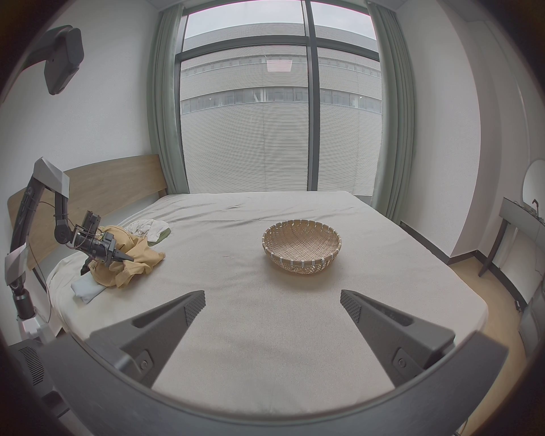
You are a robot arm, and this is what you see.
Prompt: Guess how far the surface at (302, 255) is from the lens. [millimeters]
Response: Roughly 522 millimeters

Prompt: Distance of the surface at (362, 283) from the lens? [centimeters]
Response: Roughly 37 centimeters

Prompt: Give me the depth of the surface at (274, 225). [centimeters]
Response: Roughly 58 centimeters

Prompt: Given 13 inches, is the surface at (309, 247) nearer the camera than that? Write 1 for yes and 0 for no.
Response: 0

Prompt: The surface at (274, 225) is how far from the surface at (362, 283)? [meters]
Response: Roughly 0.37 meters

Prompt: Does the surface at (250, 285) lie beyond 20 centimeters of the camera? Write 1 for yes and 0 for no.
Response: 1

